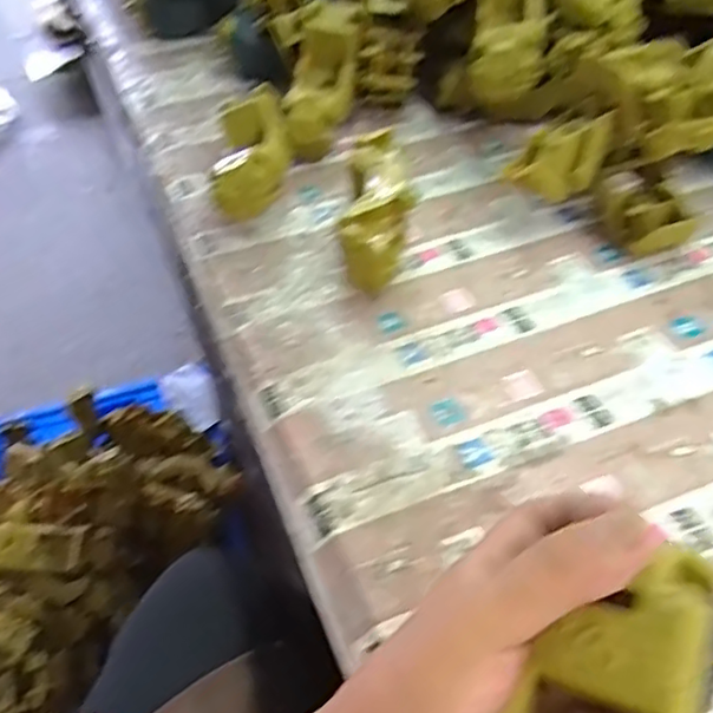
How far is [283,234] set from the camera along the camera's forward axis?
2.047ft

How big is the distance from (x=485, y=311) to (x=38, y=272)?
157.3 cm

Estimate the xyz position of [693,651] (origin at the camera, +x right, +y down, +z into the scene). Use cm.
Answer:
(10.0, 8.7, 21.2)

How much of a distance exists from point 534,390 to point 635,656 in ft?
0.898

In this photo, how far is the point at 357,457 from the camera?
0.450 meters

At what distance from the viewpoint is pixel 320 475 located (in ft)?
1.457

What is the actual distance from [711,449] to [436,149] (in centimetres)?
40.3

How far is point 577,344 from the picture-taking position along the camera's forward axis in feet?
1.664

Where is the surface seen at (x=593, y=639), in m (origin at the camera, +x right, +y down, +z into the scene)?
(0.075, 0.089, 0.226)

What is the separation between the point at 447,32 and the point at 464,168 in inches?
6.53

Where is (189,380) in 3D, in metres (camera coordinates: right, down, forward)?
(-0.297, 0.043, 1.268)

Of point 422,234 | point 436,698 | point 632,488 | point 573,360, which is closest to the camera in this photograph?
point 436,698

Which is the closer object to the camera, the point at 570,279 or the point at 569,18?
the point at 570,279

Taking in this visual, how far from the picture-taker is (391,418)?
1.543ft

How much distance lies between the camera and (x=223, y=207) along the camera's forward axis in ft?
1.988

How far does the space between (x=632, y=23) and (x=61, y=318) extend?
138.3cm

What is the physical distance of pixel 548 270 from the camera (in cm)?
56.6

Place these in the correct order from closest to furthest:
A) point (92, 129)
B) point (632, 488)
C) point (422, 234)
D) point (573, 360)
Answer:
point (632, 488) → point (573, 360) → point (422, 234) → point (92, 129)

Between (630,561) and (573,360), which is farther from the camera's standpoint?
(573,360)

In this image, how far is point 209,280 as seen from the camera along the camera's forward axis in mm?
584

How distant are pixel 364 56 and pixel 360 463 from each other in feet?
1.448

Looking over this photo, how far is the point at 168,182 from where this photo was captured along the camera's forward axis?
69.5 cm
